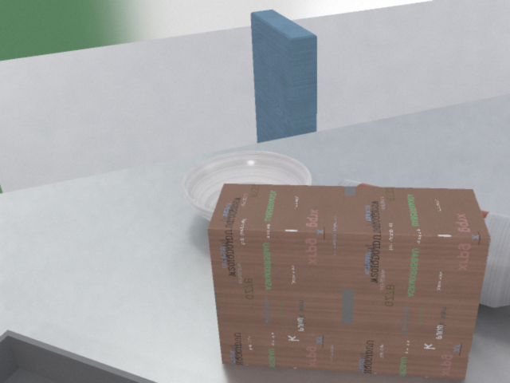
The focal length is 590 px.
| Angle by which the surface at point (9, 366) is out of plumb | 0 degrees |
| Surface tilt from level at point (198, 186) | 53 degrees |
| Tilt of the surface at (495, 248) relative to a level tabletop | 41 degrees |
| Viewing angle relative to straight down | 60 degrees |
